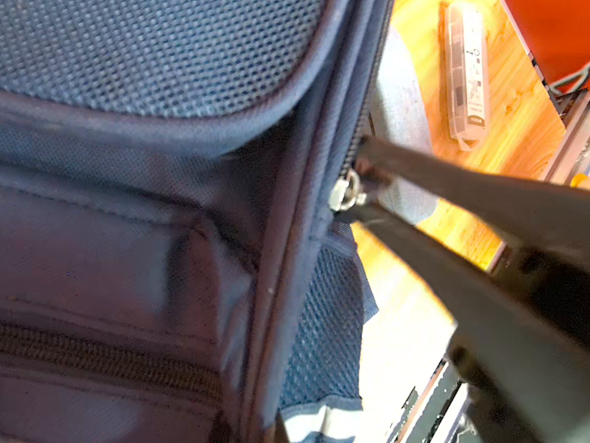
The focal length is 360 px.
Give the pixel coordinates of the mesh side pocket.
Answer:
[323, 338]

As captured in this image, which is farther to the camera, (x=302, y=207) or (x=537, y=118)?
(x=537, y=118)

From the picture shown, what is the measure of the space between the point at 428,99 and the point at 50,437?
38.9 centimetres

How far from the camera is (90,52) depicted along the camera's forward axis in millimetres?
70

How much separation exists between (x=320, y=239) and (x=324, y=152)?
2.0cm

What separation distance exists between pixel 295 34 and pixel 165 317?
0.078 meters

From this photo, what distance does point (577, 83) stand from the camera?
560mm

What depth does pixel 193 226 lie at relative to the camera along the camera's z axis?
10.5 cm

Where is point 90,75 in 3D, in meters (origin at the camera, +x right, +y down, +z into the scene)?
(-0.042, -0.028, 0.069)

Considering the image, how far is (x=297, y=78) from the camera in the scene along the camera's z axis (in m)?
0.080

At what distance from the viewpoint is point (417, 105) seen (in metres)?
0.331

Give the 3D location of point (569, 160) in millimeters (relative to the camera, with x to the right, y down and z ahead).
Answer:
(345, -73, 513)

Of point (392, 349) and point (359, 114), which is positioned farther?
point (392, 349)

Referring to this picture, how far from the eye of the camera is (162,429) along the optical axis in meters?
0.099

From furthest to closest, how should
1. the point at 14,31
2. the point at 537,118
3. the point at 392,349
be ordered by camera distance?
the point at 537,118 > the point at 392,349 > the point at 14,31

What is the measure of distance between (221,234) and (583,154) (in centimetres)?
59.0

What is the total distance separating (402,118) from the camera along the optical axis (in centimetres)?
31.2

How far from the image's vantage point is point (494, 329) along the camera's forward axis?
100 millimetres
